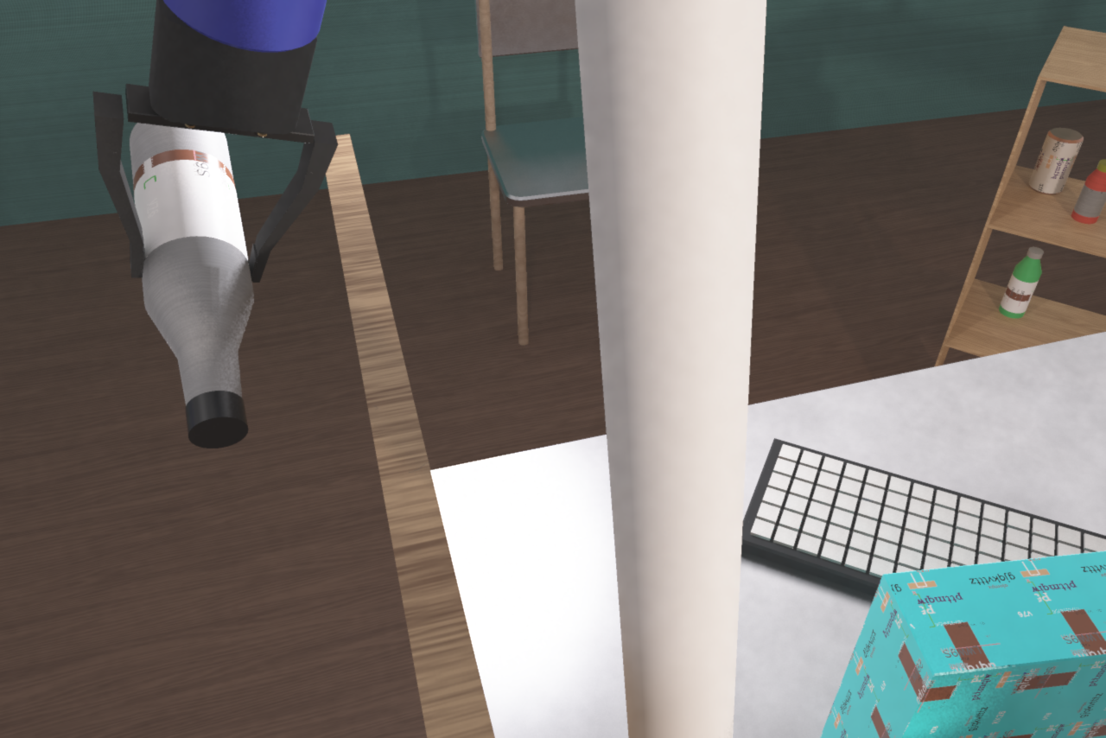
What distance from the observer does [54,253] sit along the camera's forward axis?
110.33 inches

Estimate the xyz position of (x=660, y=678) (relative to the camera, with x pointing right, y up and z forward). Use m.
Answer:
(0.035, -0.102, 0.289)

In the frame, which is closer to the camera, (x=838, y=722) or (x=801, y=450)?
(x=838, y=722)

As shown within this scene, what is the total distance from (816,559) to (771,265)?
213.2 cm

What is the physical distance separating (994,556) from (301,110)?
60.8cm

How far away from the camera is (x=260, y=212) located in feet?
9.823

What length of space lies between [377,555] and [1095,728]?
5.154ft

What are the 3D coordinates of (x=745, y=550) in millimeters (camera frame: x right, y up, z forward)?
(157, -148, 718)

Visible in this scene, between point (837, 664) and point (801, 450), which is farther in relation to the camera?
point (801, 450)

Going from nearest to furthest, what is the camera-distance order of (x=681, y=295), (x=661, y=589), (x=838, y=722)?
(x=681, y=295) → (x=661, y=589) → (x=838, y=722)

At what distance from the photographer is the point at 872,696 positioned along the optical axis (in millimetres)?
489

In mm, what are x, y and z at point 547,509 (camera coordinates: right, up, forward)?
(-5, -121, 758)

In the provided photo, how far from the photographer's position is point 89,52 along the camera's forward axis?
8.731ft

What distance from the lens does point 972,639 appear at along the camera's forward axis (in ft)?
1.417

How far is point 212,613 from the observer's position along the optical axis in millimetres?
1772

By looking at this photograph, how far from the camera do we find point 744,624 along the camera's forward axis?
0.670m

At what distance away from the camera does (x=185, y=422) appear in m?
2.202

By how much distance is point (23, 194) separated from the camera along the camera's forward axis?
9.467 ft

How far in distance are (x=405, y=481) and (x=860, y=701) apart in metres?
0.319

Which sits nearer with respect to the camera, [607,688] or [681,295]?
[681,295]

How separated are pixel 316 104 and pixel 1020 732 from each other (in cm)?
287.0

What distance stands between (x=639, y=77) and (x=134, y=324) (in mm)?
2636

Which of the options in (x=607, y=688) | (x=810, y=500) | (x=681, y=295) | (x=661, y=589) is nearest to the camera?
(x=681, y=295)
